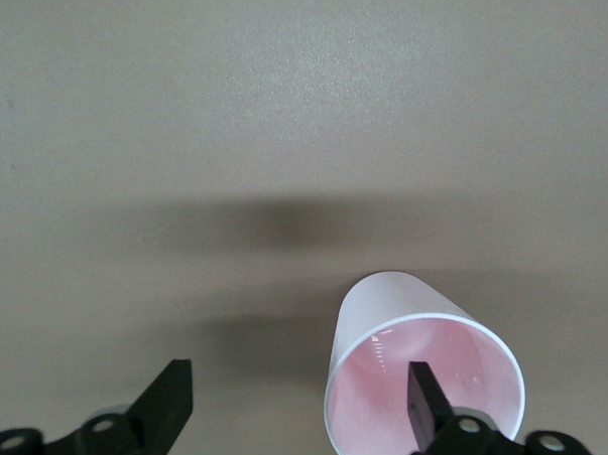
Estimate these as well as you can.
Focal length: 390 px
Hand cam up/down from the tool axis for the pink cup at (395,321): Up.
